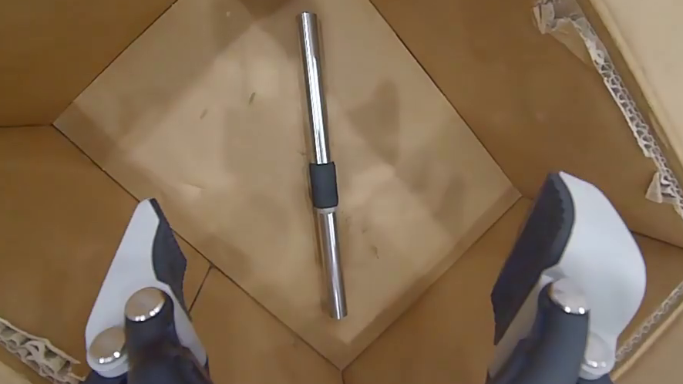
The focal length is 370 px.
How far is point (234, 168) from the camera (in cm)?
26.9
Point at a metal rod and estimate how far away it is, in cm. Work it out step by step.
Position in the image: (316, 116)
Endpoints: (305, 11), (338, 319)
Span in the image = √((338 - 305)² + (319 - 11)²) = 310 px
Physical span ≈ 22.6 cm
Depth = focal length · physical span / span in the image = 370 · 22.6 / 310 = 27.0 cm
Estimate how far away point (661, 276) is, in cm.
18.8
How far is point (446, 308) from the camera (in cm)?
28.5
